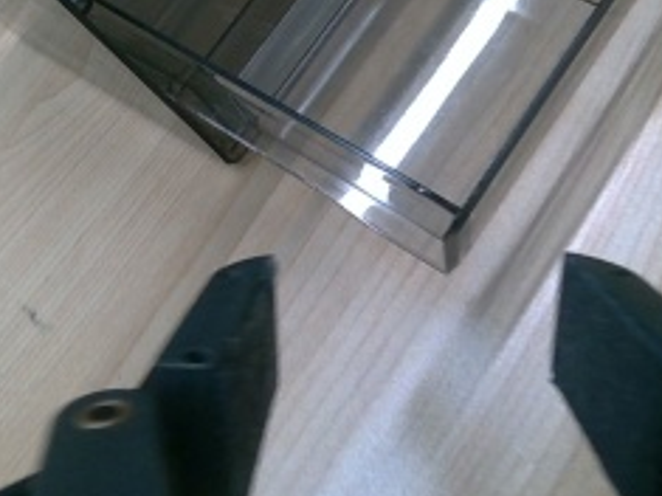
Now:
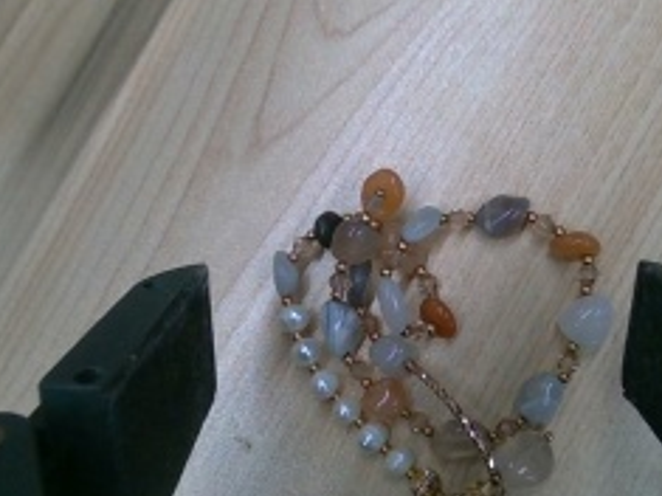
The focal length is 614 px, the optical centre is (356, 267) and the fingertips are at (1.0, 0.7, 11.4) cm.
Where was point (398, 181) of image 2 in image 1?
out of view
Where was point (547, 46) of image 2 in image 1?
out of view
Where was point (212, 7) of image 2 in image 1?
[652, 177]
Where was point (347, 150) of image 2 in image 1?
out of view
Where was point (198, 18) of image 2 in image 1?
[639, 186]
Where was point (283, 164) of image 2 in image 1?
out of view
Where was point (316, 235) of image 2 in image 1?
out of view
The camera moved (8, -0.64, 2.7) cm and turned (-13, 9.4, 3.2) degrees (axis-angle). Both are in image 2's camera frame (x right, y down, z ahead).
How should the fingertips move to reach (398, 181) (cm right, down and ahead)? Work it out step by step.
Match in image 1: out of view, so can't triangulate
Depth: about 11.9 cm
Right of the camera = (x - centre x) * depth / focal length = (398 - 356) * 11.9 / 614 = 0.8 cm
Down from the camera = (y - centre y) * depth / focal length = (181 - 267) * 11.9 / 614 = -1.7 cm
From the fingertips = (right, down, depth) - fingertips = (0.8, -1.7, 11.9) - (1.0, 0.7, 11.4) = (-0.2, -2.4, 0.5) cm
Between the fingers? no
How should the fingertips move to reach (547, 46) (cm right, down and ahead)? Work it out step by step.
Match in image 1: out of view, so can't triangulate
Depth: about 12.3 cm
Right of the camera = (x - centre x) * depth / focal length = (547 - 356) * 12.3 / 614 = 3.8 cm
Down from the camera = (y - centre y) * depth / focal length = (46 - 267) * 12.3 / 614 = -4.4 cm
From the fingertips = (right, down, depth) - fingertips = (3.8, -4.4, 12.3) - (1.0, 0.7, 11.4) = (2.8, -5.1, 0.9) cm
Between the fingers? no
